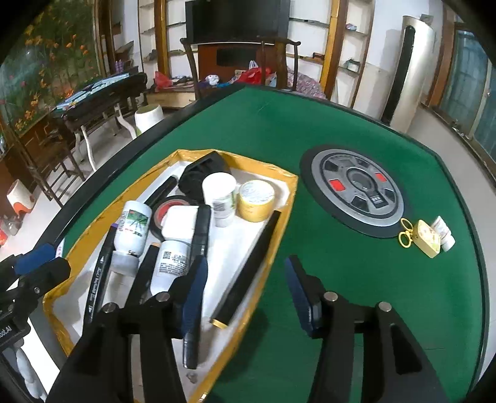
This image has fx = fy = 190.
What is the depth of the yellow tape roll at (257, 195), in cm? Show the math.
Real span ≈ 4.9 cm
Opposite edges: (254, 221), (258, 179)
Span in the image = √((258 − 254)² + (221 − 179)²) = 42 px
Distance = focal length × real span ÷ span in the image = 190 × 4.9 ÷ 42 = 22.2 cm
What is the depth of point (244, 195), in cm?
20.6
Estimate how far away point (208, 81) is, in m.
1.87
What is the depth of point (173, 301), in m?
0.07
